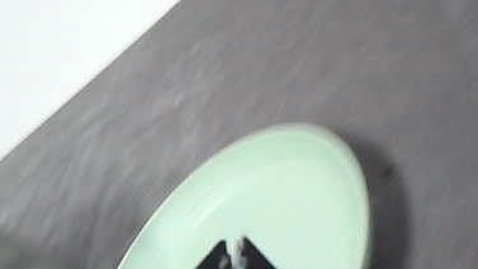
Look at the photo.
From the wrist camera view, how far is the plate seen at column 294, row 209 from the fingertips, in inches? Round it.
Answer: 8
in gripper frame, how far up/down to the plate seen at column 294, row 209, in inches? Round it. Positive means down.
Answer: 3
